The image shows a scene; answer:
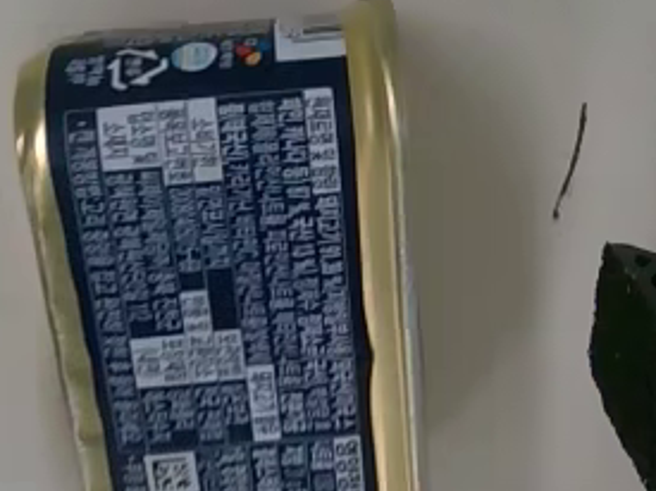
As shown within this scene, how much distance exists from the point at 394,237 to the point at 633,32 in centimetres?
7.6

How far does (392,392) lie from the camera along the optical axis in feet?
0.430

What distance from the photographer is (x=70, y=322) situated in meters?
0.127

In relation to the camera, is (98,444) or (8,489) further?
(8,489)

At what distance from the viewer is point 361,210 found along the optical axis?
12.3cm

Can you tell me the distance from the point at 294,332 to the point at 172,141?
30 millimetres

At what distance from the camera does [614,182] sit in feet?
0.591

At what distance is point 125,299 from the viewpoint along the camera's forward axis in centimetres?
12.5

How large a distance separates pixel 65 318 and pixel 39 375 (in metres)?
0.058

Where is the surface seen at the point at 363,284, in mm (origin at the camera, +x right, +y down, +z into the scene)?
(5, 5, 126)

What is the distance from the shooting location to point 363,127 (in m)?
0.121

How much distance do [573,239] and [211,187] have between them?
88mm

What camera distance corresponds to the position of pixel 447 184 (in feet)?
0.580

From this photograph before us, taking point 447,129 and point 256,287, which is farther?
point 447,129

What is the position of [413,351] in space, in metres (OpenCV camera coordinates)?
(0.012, 0.015, 0.132)

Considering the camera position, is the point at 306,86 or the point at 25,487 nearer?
the point at 306,86

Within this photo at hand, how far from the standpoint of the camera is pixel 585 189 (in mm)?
180
